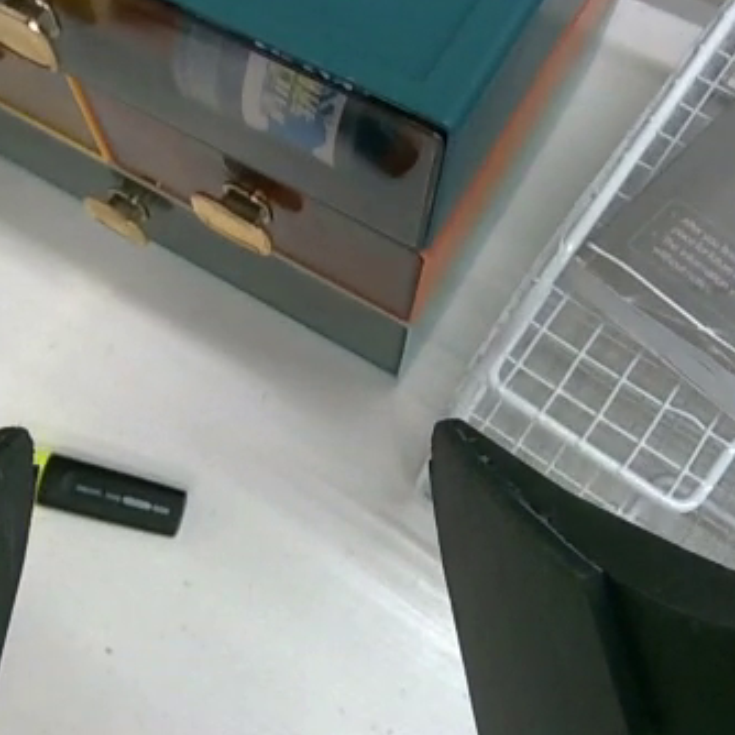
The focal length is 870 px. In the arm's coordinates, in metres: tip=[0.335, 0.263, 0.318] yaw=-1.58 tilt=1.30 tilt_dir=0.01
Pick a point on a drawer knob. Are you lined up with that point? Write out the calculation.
Drawer knob: pixel (20, 20)
Spot straight below the gripper: (300, 622)
Error right in the image ~ -0.083 m
Error up in the image ~ 0.175 m
Image right, in the arm's axes = (cos(yaw), sin(yaw)) = (cos(-1.58), sin(-1.58)) = (-0.009, -1.000)
Image up, in the arm's axes = (-sin(yaw), cos(yaw)) = (1.000, -0.009)
Move = error right * image right + error up * image up = -0.083 * (-0.009, -1.000) + 0.175 * (1.000, -0.009) = (0.176, 0.081) m
Goal = tip + move = (0.335, 0.263) + (0.176, 0.081) = (0.511, 0.344) m
Distance to move = sqrt(0.176**2 + 0.081**2) = 0.194 m
Lined up (within 0.02 m)? 0.194 >= 0.02, so no
